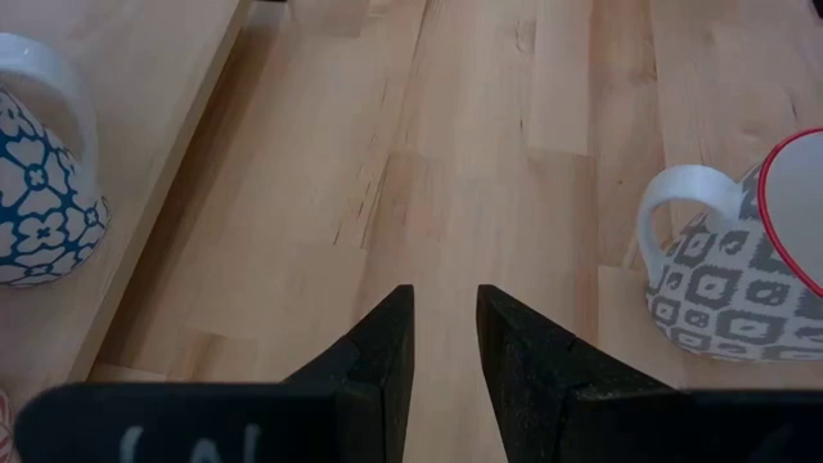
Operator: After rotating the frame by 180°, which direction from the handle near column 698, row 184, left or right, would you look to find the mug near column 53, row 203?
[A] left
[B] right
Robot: [B] right
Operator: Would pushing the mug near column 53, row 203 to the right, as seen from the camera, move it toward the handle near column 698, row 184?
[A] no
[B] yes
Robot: [B] yes
